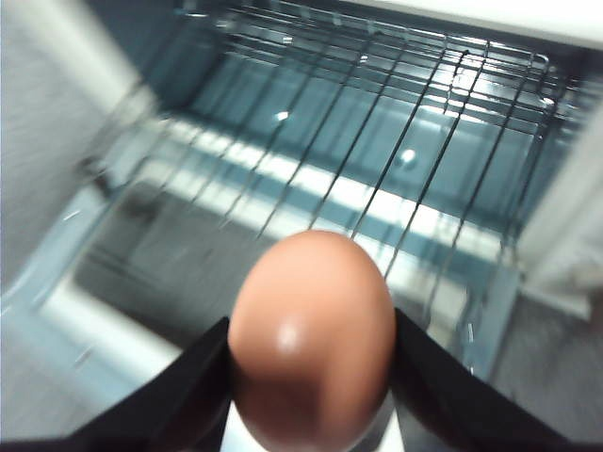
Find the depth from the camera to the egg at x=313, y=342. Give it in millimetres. 87 mm
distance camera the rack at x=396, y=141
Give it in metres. 0.290 m
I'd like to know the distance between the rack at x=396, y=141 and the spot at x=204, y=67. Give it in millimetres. 167 mm
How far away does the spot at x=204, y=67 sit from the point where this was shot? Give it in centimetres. 34.2 cm
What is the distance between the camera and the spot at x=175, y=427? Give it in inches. 3.0 in
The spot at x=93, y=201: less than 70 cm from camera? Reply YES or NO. YES
